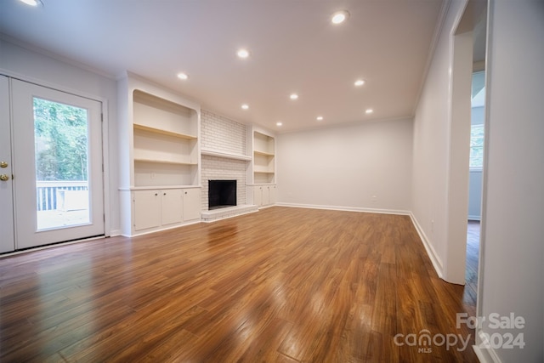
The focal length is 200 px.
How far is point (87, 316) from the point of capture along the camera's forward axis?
141cm

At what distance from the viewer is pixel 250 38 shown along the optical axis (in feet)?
8.03

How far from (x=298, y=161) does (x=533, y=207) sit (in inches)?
252

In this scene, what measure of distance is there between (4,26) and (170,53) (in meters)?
1.71

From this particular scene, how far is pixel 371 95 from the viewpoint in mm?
4172

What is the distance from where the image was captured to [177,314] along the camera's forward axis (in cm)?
142

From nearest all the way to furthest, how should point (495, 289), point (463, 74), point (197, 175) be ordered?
1. point (495, 289)
2. point (463, 74)
3. point (197, 175)

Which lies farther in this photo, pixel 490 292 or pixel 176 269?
pixel 176 269

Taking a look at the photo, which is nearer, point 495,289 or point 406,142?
point 495,289

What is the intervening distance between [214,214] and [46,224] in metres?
2.66

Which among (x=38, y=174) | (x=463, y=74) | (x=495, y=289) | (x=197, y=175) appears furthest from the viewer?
(x=197, y=175)

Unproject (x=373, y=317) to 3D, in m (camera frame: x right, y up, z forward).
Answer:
(0.70, -0.94, 1.38)

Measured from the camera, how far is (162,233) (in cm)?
363

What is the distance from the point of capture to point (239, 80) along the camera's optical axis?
3.53 meters

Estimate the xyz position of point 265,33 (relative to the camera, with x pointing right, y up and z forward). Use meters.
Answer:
(-0.07, 1.73, 2.36)

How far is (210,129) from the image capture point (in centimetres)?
524

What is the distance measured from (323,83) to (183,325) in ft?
12.7

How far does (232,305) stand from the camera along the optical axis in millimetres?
1525

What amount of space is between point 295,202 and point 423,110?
4.59 meters

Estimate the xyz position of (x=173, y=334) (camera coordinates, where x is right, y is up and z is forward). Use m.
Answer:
(-0.60, -0.94, 1.23)

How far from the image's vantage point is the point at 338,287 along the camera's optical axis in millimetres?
1781

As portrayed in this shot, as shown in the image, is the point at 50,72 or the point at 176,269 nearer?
the point at 176,269

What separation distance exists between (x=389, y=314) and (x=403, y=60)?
10.7 feet
